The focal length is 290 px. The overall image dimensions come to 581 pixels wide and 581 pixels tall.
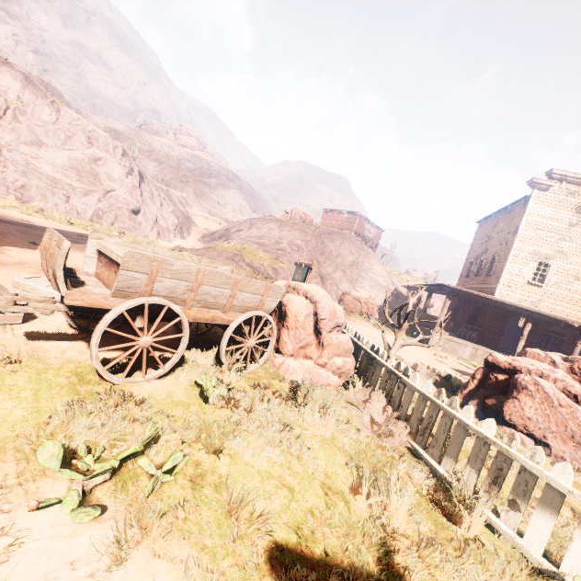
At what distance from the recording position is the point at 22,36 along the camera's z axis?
67.3m

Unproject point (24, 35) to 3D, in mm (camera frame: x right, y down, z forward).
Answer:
(-61297, -58723, 67603)

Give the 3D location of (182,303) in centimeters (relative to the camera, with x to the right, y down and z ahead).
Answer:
(-151, 18, 410)

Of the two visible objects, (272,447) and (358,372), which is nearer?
(272,447)

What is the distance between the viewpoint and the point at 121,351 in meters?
4.51

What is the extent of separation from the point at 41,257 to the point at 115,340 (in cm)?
171

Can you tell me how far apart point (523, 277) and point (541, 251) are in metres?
1.93

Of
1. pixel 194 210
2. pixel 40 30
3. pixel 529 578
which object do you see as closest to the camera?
pixel 529 578

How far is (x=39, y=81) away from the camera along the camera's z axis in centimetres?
5723

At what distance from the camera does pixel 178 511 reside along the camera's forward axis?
219 centimetres

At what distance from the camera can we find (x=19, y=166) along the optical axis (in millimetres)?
24095

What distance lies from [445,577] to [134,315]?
13.1ft

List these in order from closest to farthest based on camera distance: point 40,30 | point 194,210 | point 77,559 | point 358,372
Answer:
point 77,559 < point 358,372 < point 194,210 < point 40,30

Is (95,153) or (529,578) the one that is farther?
(95,153)

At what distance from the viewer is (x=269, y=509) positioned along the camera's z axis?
2459 millimetres

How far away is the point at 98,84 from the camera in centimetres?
7514

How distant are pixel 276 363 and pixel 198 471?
2.87 m

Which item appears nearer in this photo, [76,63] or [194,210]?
[194,210]

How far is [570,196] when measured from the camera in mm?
18619

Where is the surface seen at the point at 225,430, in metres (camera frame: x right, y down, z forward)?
(-0.73, 1.57, 3.28)

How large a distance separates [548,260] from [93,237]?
2422 centimetres

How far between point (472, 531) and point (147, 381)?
3954 millimetres

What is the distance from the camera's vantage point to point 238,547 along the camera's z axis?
6.53 feet
